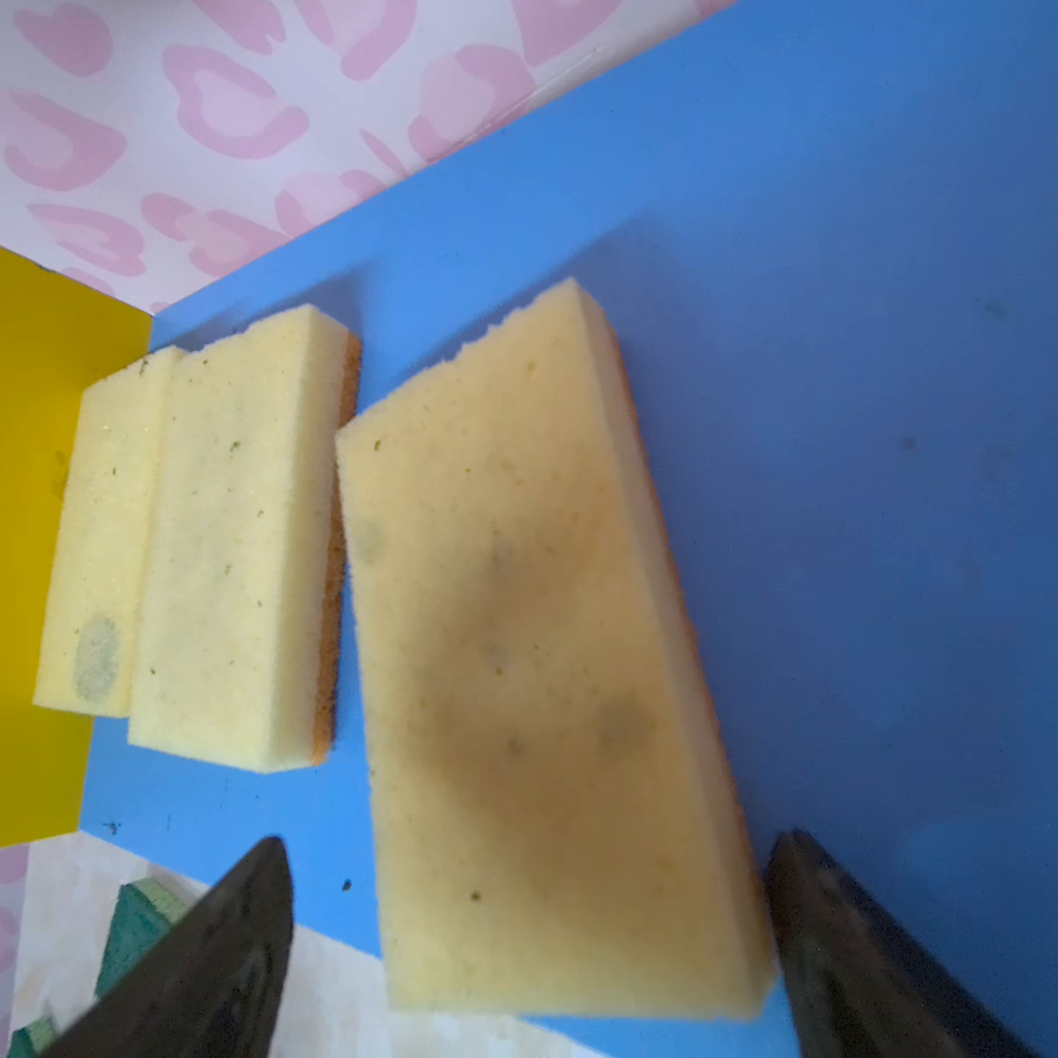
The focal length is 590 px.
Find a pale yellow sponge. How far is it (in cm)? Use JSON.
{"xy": [238, 648], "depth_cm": 15.6}
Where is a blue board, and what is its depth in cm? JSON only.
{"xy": [972, 255], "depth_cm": 9.7}
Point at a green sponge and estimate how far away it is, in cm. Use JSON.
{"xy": [150, 909], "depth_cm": 40.7}
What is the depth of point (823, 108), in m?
0.114
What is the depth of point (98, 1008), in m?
0.063
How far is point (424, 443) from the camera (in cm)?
12.9
